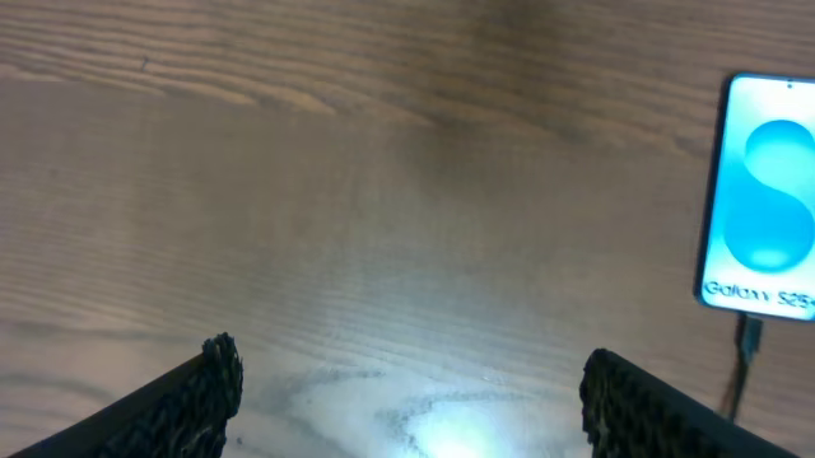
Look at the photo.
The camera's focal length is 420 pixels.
How far do I need to slide sideways to line up with the phone seen at 757,253? (in metres) -> Right by 0.229 m.
How far should the end effector advance along its axis to be level with the phone seen at 757,253? (in metres) -> 0.166 m.
